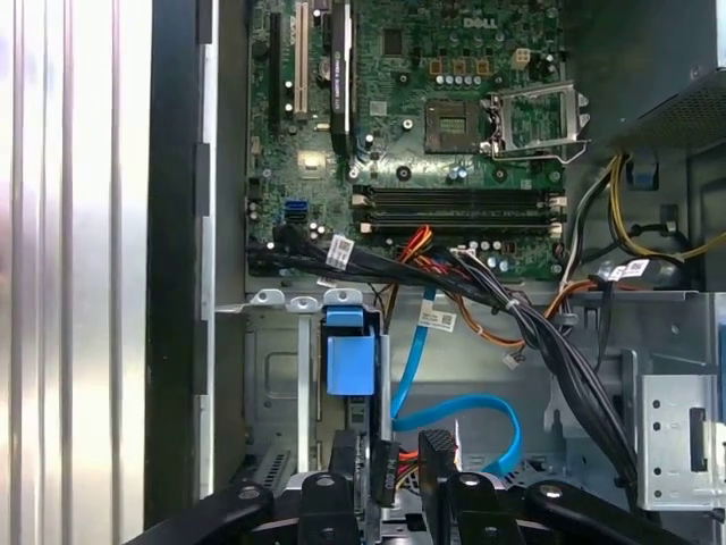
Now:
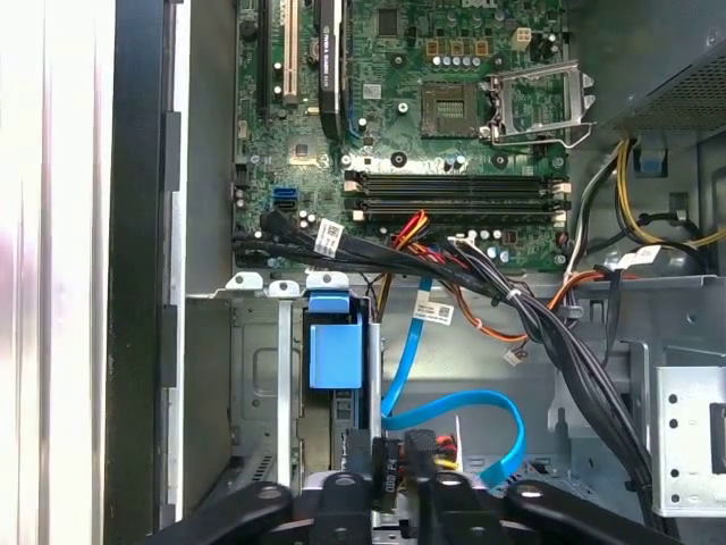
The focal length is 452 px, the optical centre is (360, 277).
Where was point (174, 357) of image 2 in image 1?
[205, 367]
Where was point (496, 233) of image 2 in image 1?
[496, 244]
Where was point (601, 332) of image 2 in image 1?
[594, 338]
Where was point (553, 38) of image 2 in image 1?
[550, 58]
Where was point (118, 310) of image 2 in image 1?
[155, 325]
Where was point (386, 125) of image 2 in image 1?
[391, 140]
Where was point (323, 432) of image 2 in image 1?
[339, 434]
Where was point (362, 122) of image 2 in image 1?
[369, 138]
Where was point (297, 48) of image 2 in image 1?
[307, 67]
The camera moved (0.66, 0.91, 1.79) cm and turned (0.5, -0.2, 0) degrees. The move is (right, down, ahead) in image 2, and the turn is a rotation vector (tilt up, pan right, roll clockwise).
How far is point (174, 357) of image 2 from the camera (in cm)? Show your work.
Same point in image 1: (205, 367)
Lens distortion: small
Without the rotation = (205, 367) rotated by (-0.5, 0.2, 0) degrees = (206, 371)
Disparity in x = 206 − 174 = 32 px
Pixels from centre = 206 − 360 = -154 px
Depth = (focal length × move right − pixels from centre × move ahead) / disparity = (452 × 0.66 − (-154) × 1.79) / 32 = (298.32 − (-275.66)) / 32 = 573.98 / 32 = 17.9 cm
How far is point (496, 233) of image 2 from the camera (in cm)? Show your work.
Same point in image 1: (496, 244)
Lens distortion: small
Without the rotation = (496, 244) rotated by (-0.5, 0.2, 0) degrees = (498, 248)
Disparity in y = 248 − 233 = 15 px
Pixels from centre = 248 − 277 = -29 px
Depth = (focal length × move down − pixels from centre × move ahead) / disparity = (452 × 0.91 − (-29) × 1.79) / 15 = (411.32 − (-51.91)) / 15 = 463.23 / 15 = 30.9 cm
